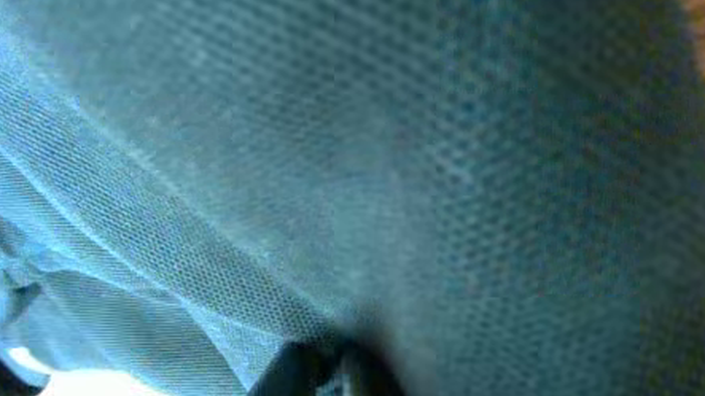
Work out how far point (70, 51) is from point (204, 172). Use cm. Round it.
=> roughly 3 centimetres
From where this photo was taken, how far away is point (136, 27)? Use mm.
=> Point (136, 27) sits about 66 millimetres away.
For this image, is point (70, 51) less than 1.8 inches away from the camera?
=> nope
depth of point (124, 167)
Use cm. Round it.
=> The camera is 10 centimetres from point (124, 167).
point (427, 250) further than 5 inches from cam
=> nope
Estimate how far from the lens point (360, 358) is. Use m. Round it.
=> Point (360, 358) sits about 0.08 metres away.
